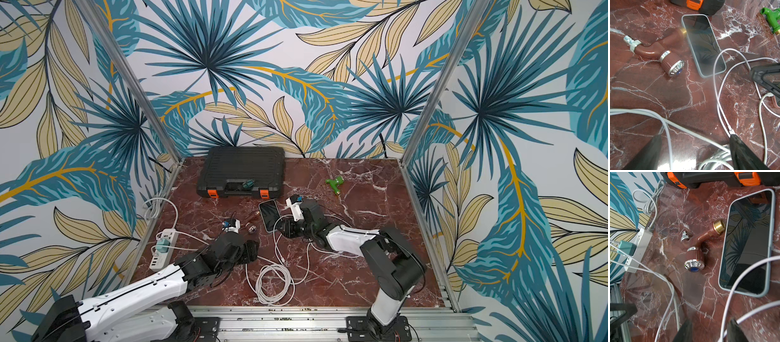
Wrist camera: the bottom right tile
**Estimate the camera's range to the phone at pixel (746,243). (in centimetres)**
About 17.6 centimetres.

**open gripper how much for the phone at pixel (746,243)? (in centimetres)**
About 7.7 centimetres.

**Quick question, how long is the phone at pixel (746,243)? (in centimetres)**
About 15.2 centimetres.

